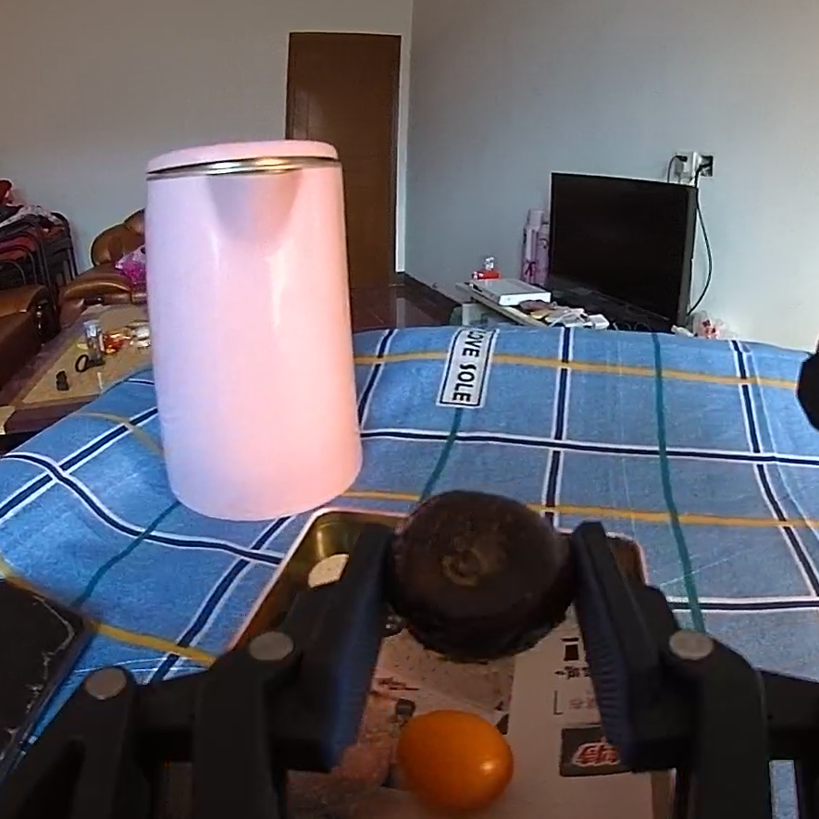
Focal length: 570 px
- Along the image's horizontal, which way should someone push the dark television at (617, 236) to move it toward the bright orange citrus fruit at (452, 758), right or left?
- left
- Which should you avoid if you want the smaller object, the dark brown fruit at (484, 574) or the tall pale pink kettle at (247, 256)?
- the tall pale pink kettle
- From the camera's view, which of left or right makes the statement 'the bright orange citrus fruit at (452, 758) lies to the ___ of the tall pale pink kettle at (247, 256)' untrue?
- left
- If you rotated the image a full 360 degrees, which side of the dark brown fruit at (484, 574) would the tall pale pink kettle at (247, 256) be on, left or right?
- left
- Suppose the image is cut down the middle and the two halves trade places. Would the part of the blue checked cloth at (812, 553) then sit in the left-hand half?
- yes
